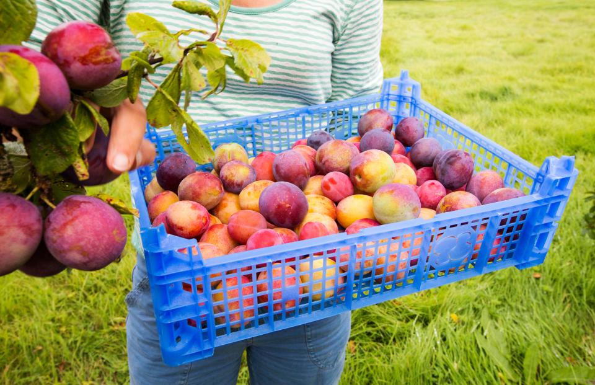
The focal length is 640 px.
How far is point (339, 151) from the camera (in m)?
0.91
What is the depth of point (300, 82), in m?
0.97
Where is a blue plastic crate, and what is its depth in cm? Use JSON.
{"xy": [375, 248], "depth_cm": 67.7}
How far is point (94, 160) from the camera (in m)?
0.54
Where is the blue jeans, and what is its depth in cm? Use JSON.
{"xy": [224, 365], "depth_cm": 87.9}
